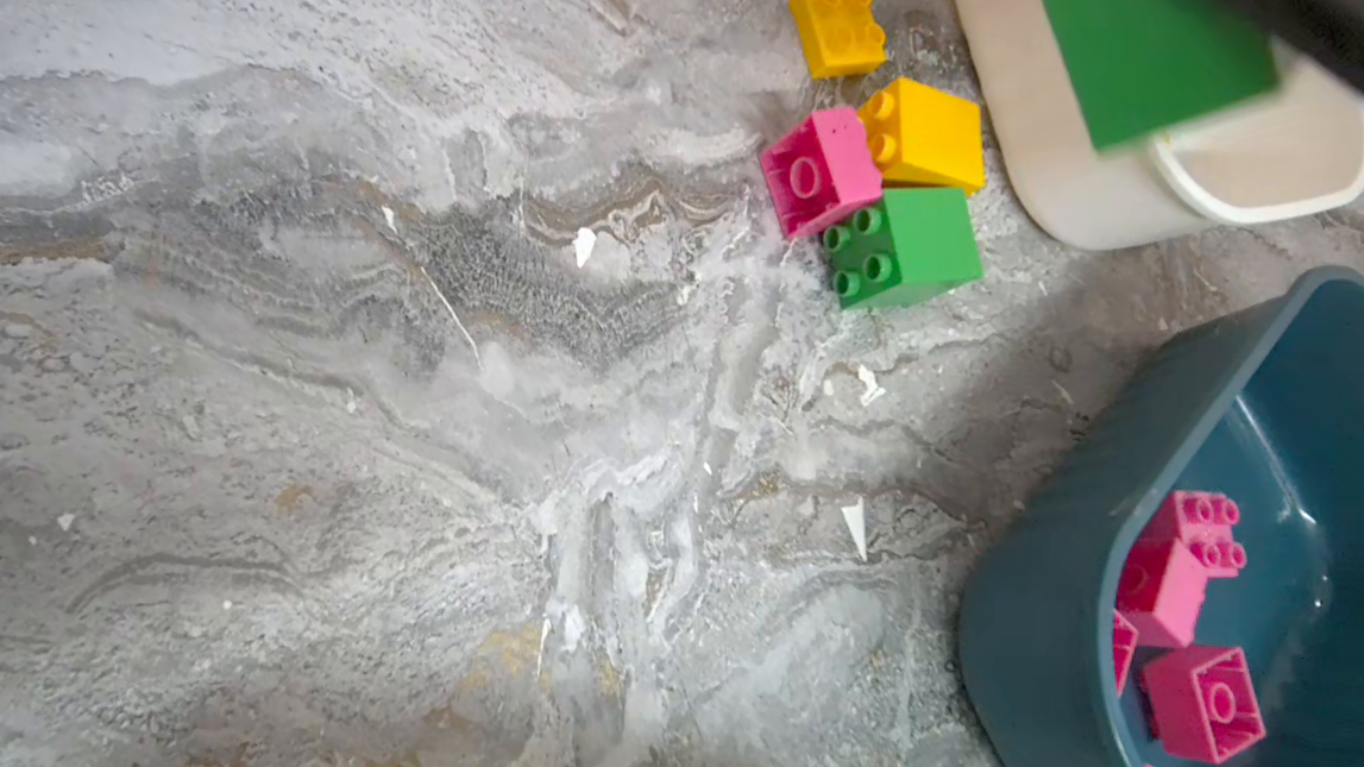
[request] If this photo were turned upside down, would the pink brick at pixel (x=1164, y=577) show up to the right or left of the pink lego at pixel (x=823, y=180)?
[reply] left
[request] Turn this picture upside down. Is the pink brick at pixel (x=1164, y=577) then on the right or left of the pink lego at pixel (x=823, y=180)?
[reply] left
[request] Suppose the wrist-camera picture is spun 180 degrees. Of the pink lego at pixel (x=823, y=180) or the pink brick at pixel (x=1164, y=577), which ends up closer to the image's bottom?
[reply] the pink lego
